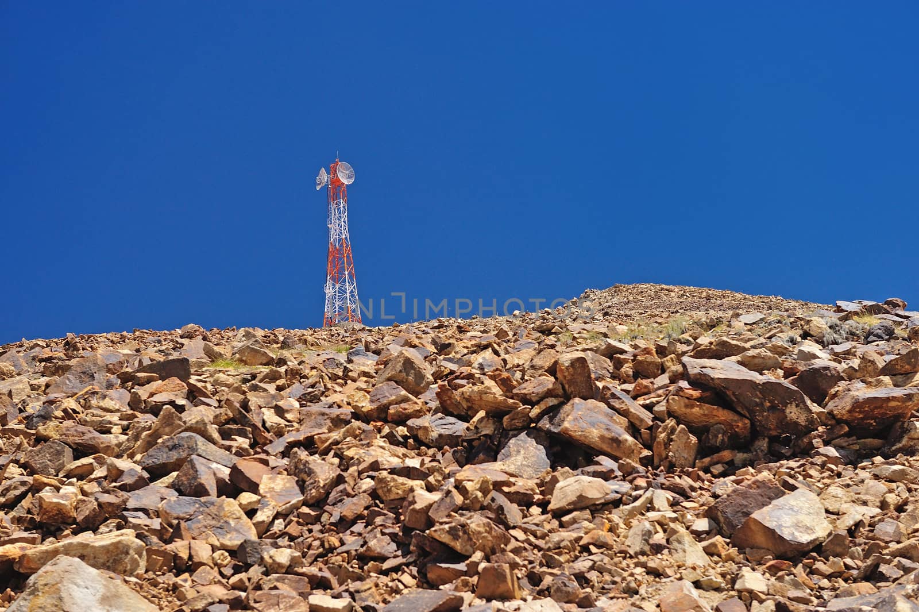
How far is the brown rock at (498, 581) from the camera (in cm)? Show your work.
Edges: (474, 593), (521, 593)
Physical size: about 31.0 cm
Size in pixels = 521 - 474 = 47 px
Focal length: about 700 px
Depth = focal length * physical size / size in pixels = 700 * 31.0 / 47 = 461.7 cm
